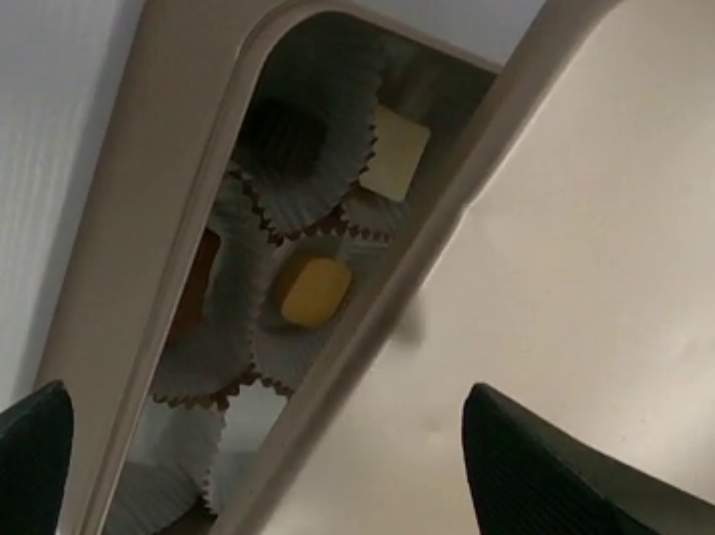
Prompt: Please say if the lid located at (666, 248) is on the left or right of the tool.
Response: right

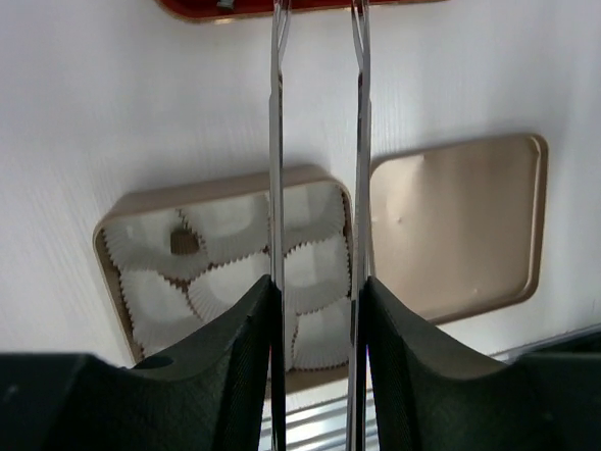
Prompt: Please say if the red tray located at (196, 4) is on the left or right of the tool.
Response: left

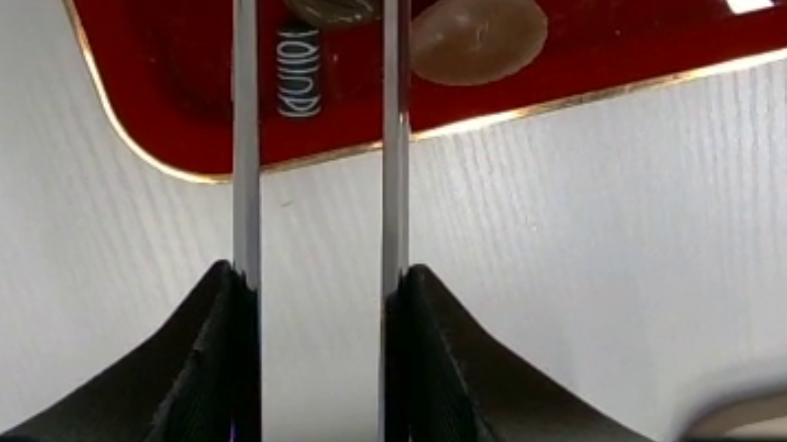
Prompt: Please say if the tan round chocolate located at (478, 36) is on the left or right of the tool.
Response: right

